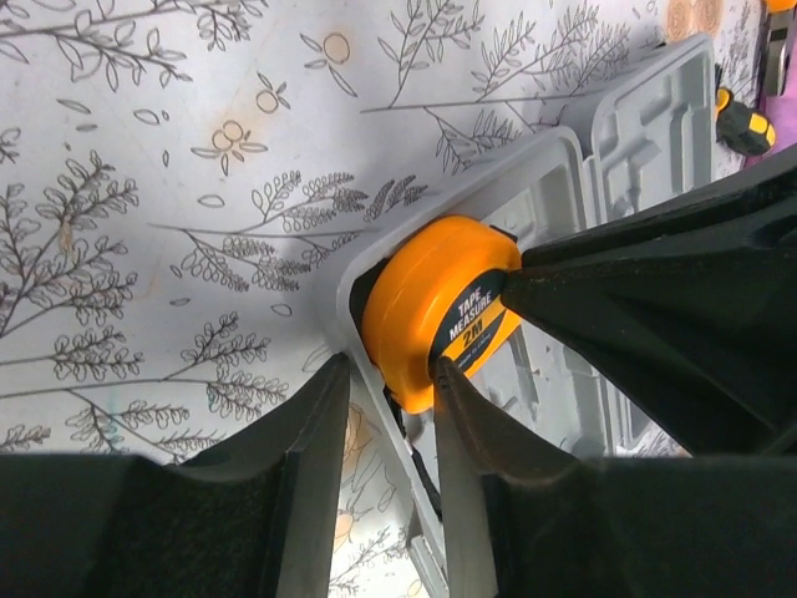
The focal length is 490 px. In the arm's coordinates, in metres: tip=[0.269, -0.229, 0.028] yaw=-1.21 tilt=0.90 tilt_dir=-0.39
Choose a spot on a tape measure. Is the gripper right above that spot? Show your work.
Tape measure: pixel (432, 305)
Going straight down, the gripper lands at: (389, 365)
Gap right in the image ≈ 0.001 m
Gap up in the image ≈ 0.022 m
Image right, in the arm's axes = (cos(yaw), sin(yaw)) = (cos(-1.21), sin(-1.21)) = (0.353, -0.936)
Image up, in the arm's axes = (-sin(yaw), cos(yaw)) = (0.936, 0.353)
Move = gap right × image right + gap up × image up = 0.001 × (0.353, -0.936) + 0.022 × (0.936, 0.353) = (0.021, 0.007) m
New position = tip + move = (0.269, -0.229) + (0.021, 0.007) = (0.290, -0.222) m
Length of the move = √(0.021² + 0.007²) = 0.022 m
Lined up (within 0.02 m)? 0.022 ≥ 0.02, so no
